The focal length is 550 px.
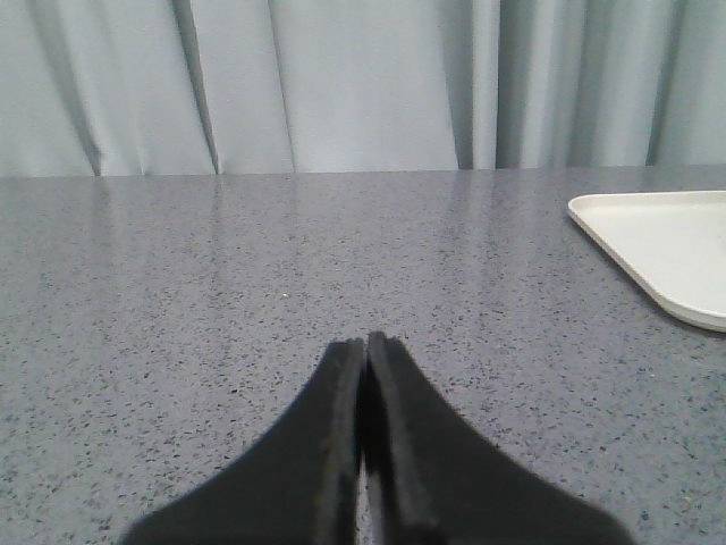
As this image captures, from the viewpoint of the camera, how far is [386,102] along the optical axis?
609 mm

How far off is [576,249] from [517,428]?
21.2 centimetres

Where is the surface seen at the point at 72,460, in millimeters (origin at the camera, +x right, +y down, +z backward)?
(-115, 84, -222)

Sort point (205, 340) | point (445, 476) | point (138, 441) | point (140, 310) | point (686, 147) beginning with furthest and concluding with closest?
point (686, 147)
point (140, 310)
point (205, 340)
point (138, 441)
point (445, 476)

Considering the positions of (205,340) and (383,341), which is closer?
(383,341)

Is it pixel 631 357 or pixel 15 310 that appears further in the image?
pixel 15 310

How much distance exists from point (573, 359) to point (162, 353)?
20.9 centimetres

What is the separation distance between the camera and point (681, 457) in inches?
8.47

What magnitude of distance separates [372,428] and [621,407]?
0.183 m

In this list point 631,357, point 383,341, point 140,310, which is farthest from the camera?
point 140,310

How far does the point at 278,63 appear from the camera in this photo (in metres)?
0.602

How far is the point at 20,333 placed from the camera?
31.5 centimetres

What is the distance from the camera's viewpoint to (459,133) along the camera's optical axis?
0.638 m

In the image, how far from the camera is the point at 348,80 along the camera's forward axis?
0.604 metres

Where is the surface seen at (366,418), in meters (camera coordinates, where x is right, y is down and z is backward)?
(0.001, 0.033, -0.107)

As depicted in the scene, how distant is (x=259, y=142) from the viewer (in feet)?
2.040

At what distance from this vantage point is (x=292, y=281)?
37.0cm

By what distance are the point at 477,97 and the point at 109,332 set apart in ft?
1.496

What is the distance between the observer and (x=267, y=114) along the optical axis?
0.608m

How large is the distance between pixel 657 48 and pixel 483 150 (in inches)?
8.04

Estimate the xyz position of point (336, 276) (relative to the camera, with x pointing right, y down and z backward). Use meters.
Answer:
(-0.019, 0.020, -0.376)

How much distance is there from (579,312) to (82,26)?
1.803ft

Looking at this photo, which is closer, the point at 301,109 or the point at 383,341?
the point at 383,341
